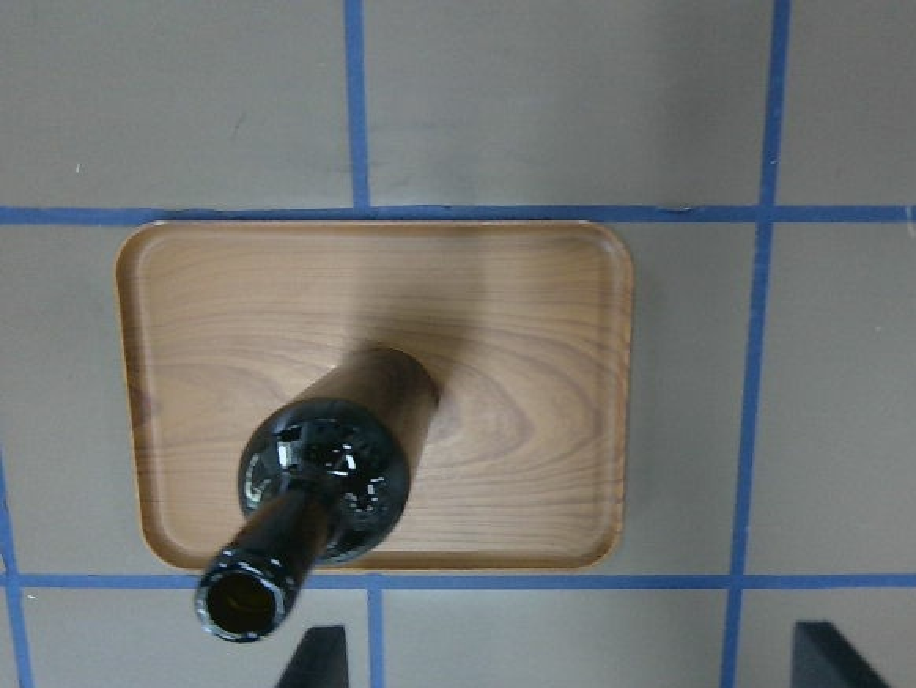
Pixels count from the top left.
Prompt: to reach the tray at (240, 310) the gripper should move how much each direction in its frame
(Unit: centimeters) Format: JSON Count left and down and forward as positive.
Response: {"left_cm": 18, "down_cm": -7, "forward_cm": 31}

